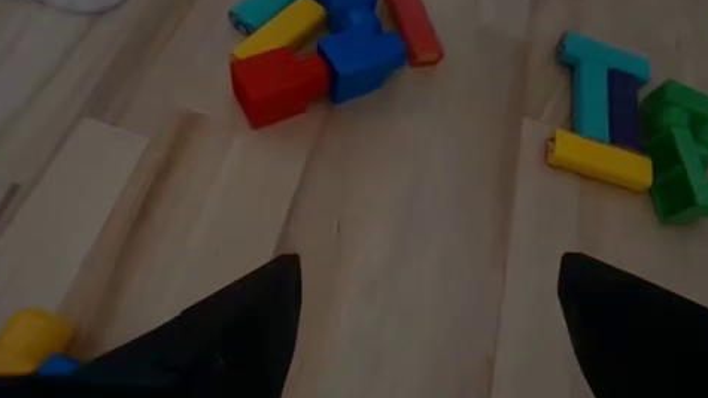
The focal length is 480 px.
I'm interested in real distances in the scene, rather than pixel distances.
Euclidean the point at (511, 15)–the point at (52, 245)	37 cm
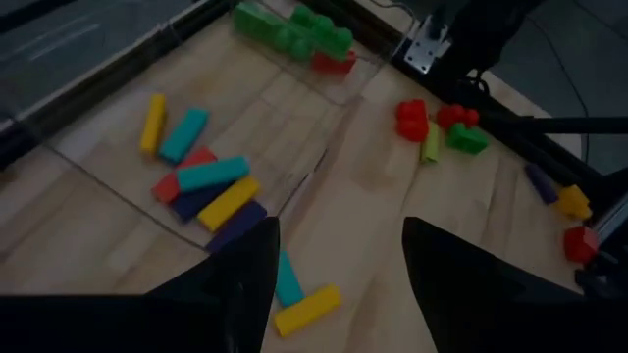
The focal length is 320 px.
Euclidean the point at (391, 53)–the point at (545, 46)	307 cm
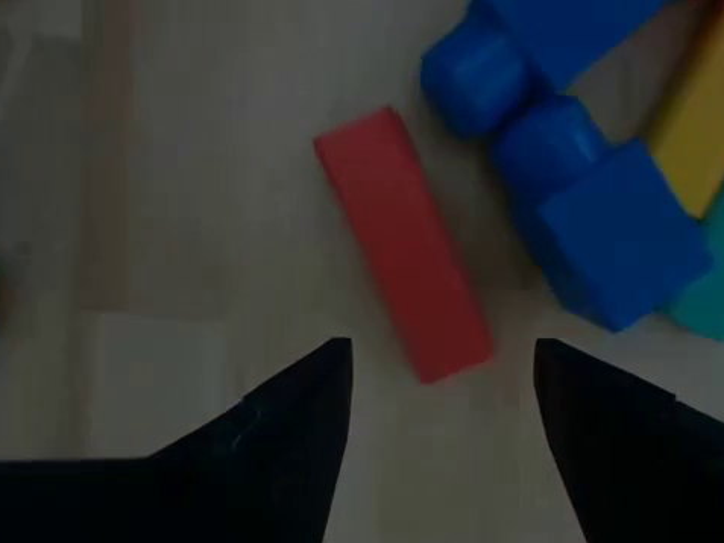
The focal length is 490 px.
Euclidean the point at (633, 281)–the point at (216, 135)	12 cm
